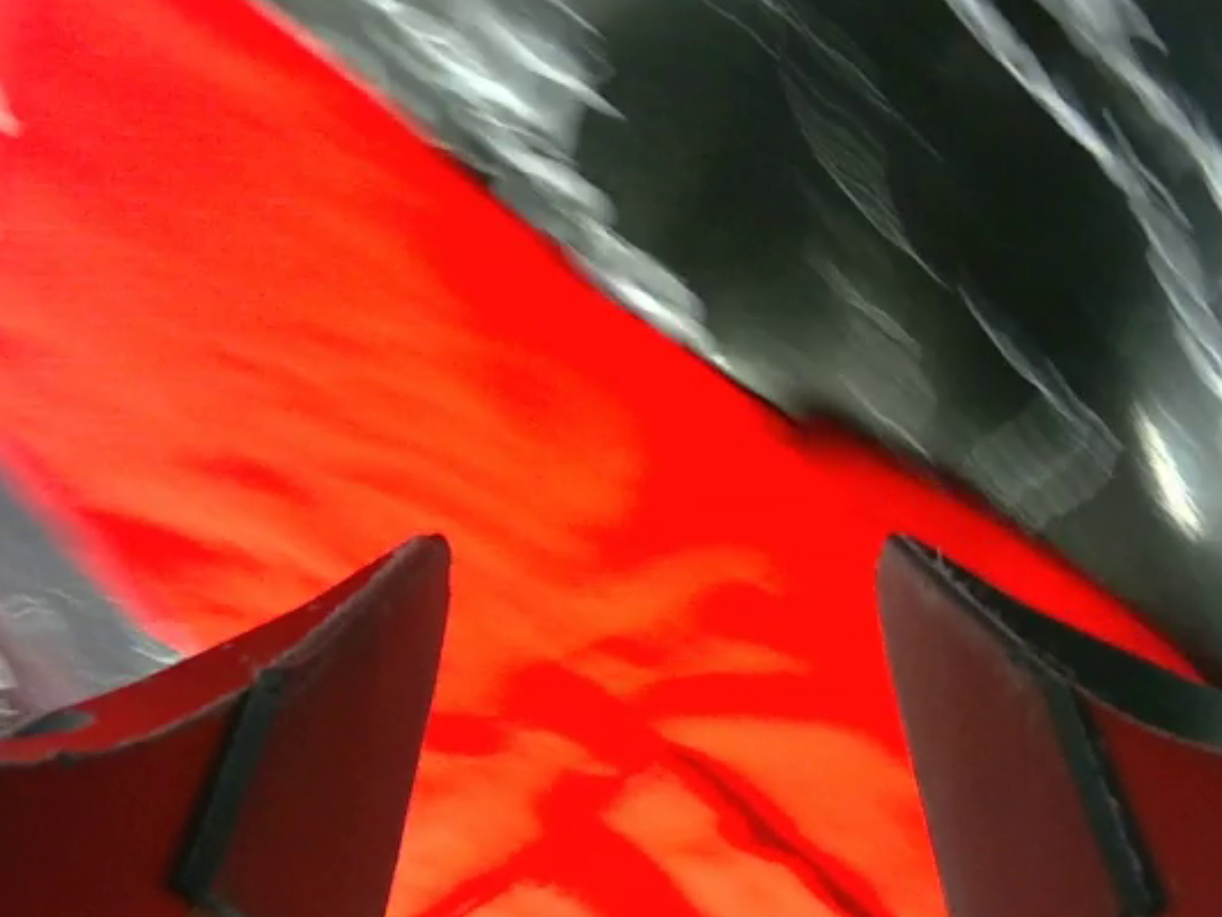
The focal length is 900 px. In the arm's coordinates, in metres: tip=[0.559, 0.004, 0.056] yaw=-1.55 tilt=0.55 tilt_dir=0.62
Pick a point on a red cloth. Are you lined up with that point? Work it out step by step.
Red cloth: pixel (260, 343)
Where the gripper would land: (732, 447)
Error right in the picture ≈ -0.119 m
Error up in the picture ≈ 0.010 m
Picture right, in the arm's axes = (cos(yaw), sin(yaw)) = (cos(-1.55), sin(-1.55)) = (0.021, -1.000)
Picture up, in the arm's axes = (-sin(yaw), cos(yaw)) = (1.000, 0.021)
Move = error right × picture right + error up × picture up = -0.119 × (0.021, -1.000) + 0.010 × (1.000, 0.021) = (0.008, 0.119) m
Target = tip + move = (0.559, 0.004) + (0.008, 0.119) = (0.567, 0.123) m
Length of the move = √(0.008² + 0.119²) = 0.119 m
Lined up (within 0.02 m)? 0.119 ≥ 0.02, so no
